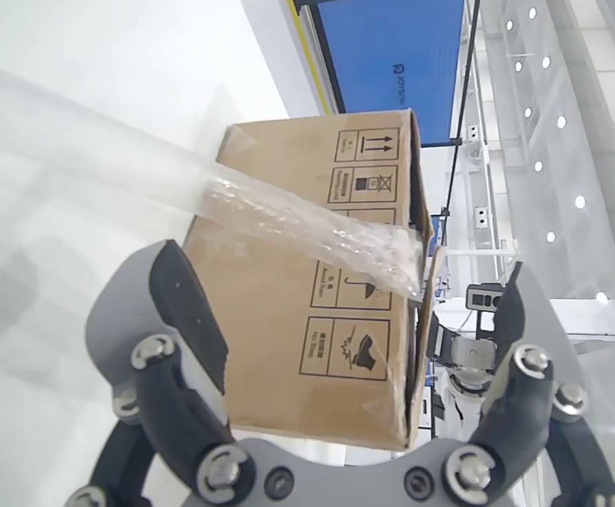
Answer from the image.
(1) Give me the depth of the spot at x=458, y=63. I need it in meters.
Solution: Around 2.271 m.
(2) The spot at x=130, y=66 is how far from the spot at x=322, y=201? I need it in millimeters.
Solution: Straight line: 146 mm.
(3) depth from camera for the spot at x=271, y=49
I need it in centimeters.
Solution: It's about 180.1 cm away.
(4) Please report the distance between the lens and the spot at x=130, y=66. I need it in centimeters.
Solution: The depth is 21.0 cm.
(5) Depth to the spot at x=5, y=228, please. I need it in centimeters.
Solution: Somewhere near 15.1 cm.
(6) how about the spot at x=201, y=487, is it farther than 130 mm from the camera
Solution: no
